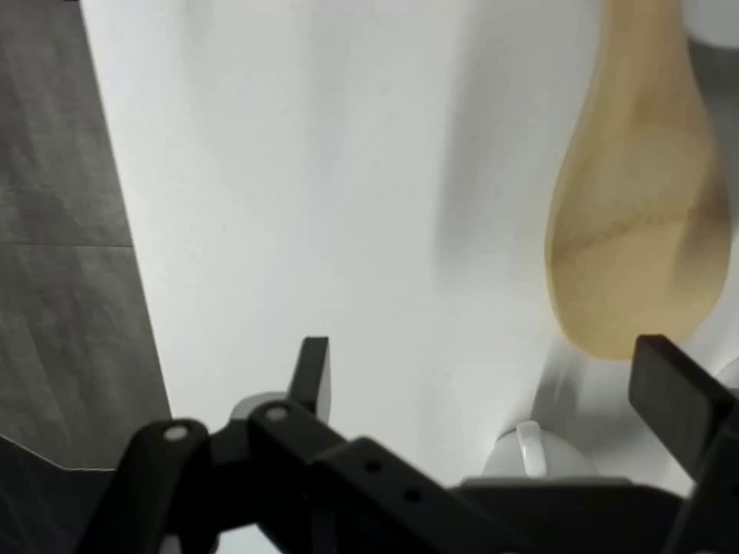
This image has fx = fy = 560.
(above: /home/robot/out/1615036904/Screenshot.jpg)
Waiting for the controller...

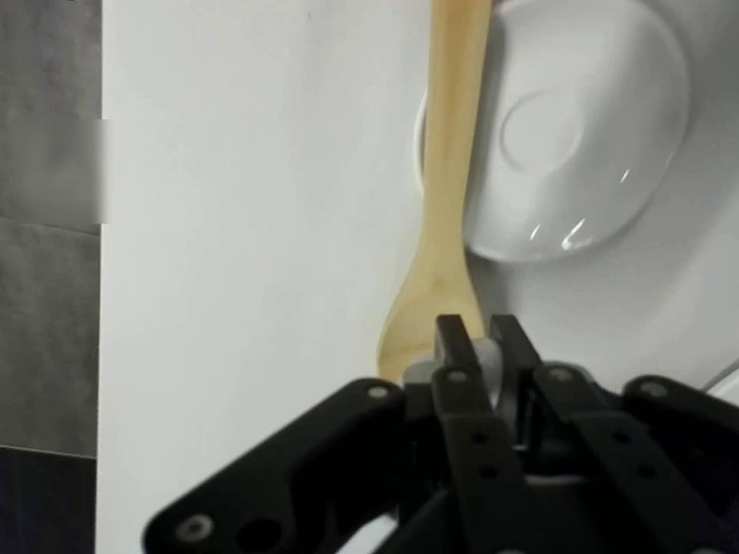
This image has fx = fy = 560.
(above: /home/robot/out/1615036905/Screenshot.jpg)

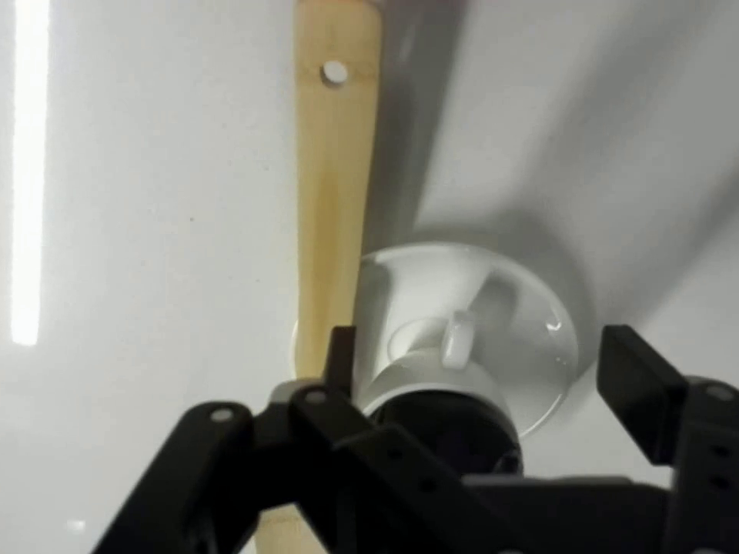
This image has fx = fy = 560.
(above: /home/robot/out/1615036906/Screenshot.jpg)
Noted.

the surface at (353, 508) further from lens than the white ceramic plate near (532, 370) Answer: no
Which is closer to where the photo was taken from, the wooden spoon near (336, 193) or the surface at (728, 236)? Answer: wooden spoon near (336, 193)
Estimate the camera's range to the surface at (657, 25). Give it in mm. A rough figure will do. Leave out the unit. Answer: 179
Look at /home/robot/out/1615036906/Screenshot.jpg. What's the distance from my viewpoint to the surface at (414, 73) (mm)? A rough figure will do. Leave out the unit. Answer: 192
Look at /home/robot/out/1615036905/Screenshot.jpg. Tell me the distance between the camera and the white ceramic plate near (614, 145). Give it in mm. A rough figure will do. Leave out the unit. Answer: 262
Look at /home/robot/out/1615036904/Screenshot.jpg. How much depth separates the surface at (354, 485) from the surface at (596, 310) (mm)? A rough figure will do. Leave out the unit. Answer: 108
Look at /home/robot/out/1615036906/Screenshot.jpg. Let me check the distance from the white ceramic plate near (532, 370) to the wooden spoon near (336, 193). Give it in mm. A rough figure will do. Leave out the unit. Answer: 124
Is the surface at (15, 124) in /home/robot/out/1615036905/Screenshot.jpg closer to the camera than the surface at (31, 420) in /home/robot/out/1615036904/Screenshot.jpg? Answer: yes
